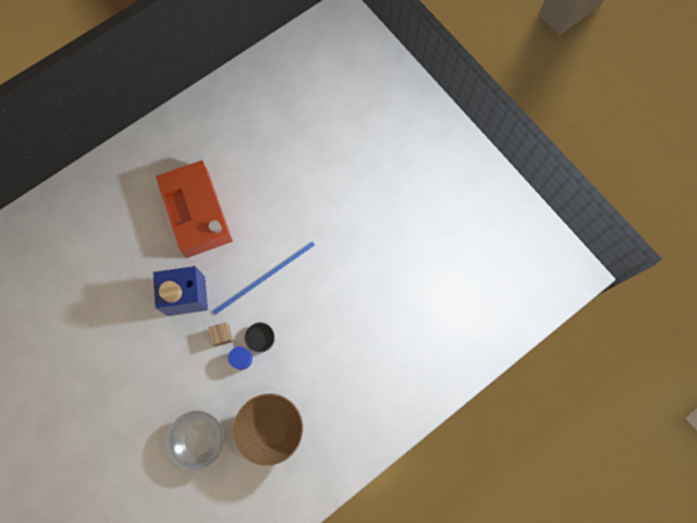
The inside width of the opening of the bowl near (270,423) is 11.1 centimetres.
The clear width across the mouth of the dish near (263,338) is 5.2 centimetres.
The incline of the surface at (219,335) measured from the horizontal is 1 deg.
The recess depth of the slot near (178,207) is 1.5 centimetres.
